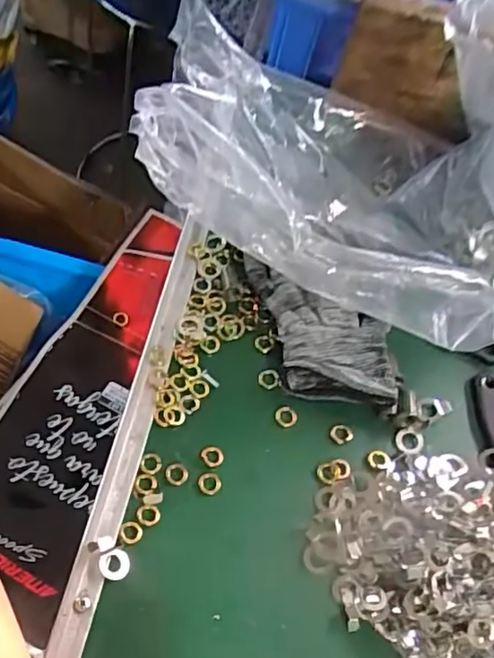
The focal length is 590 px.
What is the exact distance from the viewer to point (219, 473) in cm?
33.2

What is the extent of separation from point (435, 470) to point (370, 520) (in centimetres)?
5.4

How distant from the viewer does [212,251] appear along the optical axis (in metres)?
0.43

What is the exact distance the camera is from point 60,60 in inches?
66.56

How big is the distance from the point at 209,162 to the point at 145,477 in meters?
0.22

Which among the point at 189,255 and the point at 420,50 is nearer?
the point at 189,255

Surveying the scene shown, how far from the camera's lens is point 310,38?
0.54m

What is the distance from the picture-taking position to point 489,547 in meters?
0.31

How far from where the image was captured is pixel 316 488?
0.34 meters

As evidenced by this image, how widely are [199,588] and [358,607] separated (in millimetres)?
86

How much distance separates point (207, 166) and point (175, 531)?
249 mm

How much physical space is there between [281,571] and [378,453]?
97mm

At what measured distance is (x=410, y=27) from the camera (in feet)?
1.53

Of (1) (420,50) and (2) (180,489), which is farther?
(1) (420,50)

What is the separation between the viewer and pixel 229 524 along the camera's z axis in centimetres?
31.6

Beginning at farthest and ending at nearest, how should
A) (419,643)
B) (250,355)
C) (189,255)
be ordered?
(189,255) → (250,355) → (419,643)

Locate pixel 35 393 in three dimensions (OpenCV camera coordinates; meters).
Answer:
(-0.173, 0.055, 0.465)

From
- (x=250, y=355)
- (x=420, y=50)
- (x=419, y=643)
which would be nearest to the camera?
(x=419, y=643)

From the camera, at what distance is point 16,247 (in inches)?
22.44

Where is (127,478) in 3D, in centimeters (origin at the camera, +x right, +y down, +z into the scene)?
(-6.8, 8.6, 31.9)

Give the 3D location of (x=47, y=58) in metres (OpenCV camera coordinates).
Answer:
(-0.534, -0.656, 1.727)

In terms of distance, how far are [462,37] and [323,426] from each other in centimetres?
23.4

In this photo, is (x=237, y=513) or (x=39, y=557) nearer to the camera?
(x=237, y=513)
